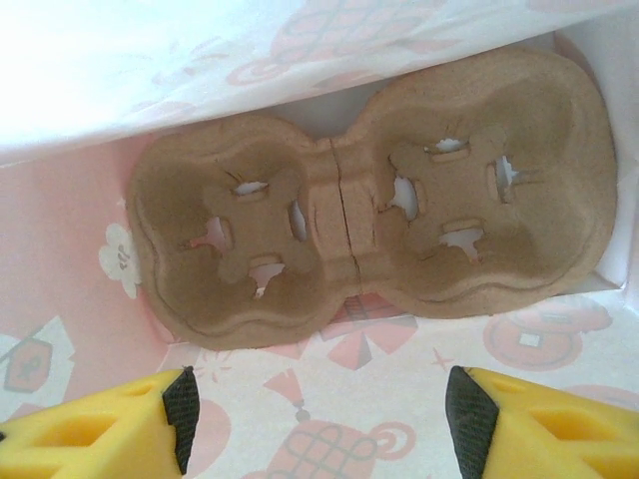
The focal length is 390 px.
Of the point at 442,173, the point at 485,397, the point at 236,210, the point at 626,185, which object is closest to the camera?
the point at 485,397

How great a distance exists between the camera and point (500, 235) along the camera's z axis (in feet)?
0.678

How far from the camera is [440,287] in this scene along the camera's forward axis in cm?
17.8

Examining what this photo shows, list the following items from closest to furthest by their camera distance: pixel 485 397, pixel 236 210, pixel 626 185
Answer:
pixel 485 397 < pixel 626 185 < pixel 236 210

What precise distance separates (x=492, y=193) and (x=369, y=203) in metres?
0.080

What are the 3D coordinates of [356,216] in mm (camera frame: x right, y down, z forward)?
(19, -11, 174)

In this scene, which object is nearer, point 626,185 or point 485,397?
point 485,397

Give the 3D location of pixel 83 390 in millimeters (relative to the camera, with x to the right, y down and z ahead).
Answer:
(-87, 56, 146)

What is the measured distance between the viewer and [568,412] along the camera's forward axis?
0.069 m

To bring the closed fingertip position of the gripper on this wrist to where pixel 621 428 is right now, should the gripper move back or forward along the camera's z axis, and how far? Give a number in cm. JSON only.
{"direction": "back", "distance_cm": 3.1}

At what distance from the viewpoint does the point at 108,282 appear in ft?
0.561

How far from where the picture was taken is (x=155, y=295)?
191mm

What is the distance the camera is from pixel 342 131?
20.5cm

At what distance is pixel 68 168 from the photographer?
0.160m

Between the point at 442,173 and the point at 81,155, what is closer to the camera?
the point at 81,155

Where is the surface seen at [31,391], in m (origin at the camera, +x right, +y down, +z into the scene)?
(-0.091, 0.048, 0.125)

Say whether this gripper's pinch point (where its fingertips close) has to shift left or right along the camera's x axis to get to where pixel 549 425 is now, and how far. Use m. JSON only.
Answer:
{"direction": "right", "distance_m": 0.041}

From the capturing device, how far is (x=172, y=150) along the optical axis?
186 millimetres

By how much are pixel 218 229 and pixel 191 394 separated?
0.154 metres

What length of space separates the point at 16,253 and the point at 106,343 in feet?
0.172

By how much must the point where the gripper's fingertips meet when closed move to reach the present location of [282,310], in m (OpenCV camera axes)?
(-0.017, -0.001, 0.098)

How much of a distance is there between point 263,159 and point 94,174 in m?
0.077

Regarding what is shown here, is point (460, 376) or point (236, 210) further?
point (236, 210)

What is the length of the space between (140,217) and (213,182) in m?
0.043

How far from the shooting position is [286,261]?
0.239 metres

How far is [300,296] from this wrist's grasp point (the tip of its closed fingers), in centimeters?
10.5

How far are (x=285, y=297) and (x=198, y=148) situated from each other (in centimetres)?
8.5
